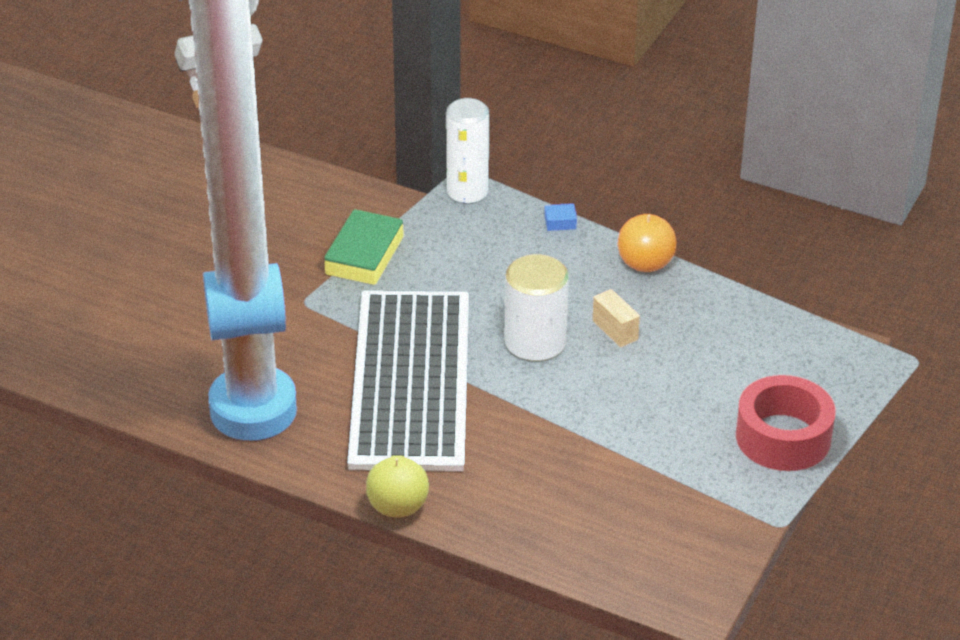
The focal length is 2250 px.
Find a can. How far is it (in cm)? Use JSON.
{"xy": [467, 150], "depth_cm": 285.9}
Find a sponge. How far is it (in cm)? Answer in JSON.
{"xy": [364, 247], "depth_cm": 280.4}
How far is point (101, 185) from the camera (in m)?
2.946
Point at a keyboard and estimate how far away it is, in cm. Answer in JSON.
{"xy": [410, 380], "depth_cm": 263.9}
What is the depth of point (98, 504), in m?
3.564
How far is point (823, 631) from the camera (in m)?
3.368
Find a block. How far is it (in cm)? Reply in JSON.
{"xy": [560, 217], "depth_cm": 286.9}
